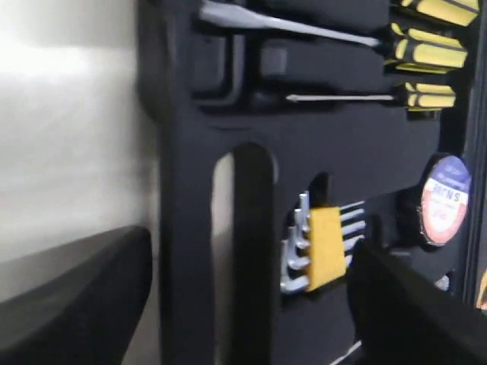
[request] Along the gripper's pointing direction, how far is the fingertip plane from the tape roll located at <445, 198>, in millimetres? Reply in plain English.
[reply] Along the tool axis, the tape roll located at <445, 198> sits beyond the tool tip by 89 millimetres.
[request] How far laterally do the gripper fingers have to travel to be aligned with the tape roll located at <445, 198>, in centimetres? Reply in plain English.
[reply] Compared with the fingertips, the tape roll located at <445, 198> sits off to the side by 11.2 centimetres to the right.
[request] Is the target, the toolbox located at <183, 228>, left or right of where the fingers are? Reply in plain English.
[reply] In the photo, the toolbox located at <183, 228> is found to the left of the gripper.
